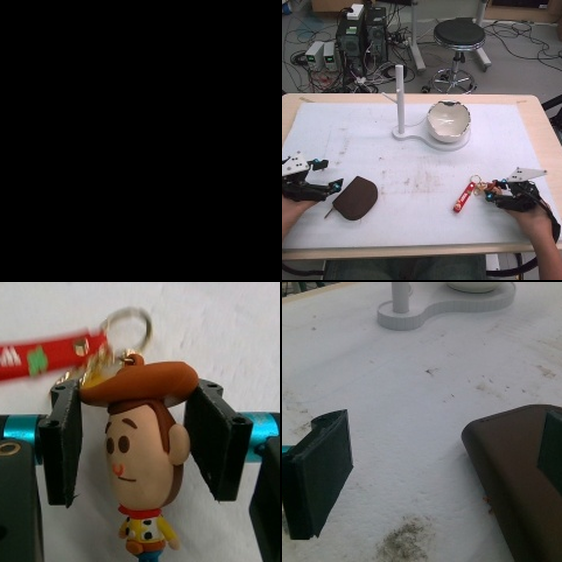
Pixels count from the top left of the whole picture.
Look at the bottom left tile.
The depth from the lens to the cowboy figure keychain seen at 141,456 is 0.086 meters.
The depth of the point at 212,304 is 0.158 meters.
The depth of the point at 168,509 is 0.106 meters.
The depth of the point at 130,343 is 0.140 meters.
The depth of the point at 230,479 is 0.086 meters.
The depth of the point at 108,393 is 0.096 meters.
